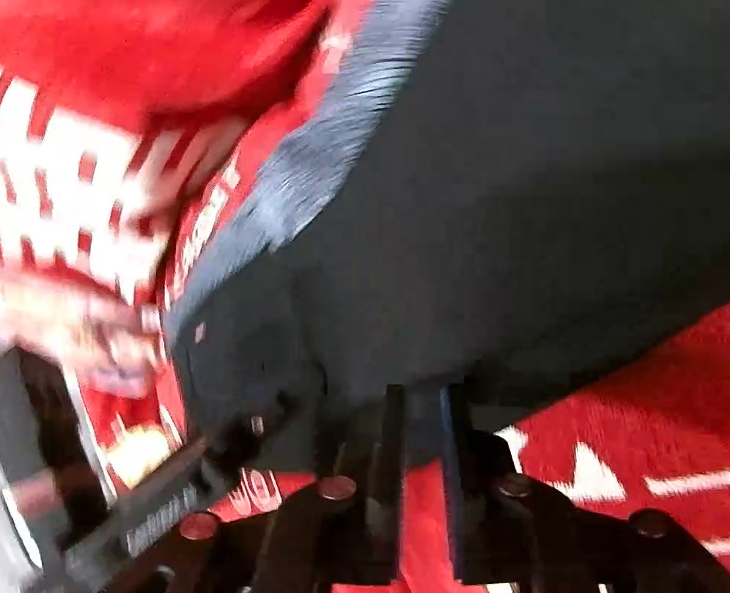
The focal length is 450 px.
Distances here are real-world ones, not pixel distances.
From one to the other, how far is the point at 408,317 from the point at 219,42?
0.790 feet

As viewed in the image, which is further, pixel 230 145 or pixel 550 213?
pixel 230 145

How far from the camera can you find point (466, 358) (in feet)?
0.549

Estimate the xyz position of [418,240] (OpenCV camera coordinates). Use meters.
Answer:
(0.022, -0.022, 0.180)

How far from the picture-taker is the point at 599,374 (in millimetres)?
133

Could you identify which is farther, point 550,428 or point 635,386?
point 550,428

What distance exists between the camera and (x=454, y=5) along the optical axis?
151mm

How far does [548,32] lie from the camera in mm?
122

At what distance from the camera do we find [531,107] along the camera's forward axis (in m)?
0.132

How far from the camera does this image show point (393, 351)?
200 mm

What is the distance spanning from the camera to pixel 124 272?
532mm

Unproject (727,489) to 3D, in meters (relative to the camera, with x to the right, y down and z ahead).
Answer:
(0.112, 0.063, 0.099)

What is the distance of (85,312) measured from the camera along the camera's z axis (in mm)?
575

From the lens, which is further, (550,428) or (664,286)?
(550,428)

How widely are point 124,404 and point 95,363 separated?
0.850 ft

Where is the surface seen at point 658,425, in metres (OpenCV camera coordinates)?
(0.093, 0.043, 0.119)

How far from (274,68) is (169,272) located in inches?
13.58

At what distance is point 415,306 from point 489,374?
44 mm

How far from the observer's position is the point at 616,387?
0.429 ft

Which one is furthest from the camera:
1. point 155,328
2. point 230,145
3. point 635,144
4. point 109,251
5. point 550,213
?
point 155,328

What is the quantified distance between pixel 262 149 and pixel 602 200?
0.295m

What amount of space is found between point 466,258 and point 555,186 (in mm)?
44

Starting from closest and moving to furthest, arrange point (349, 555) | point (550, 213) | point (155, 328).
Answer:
1. point (349, 555)
2. point (550, 213)
3. point (155, 328)
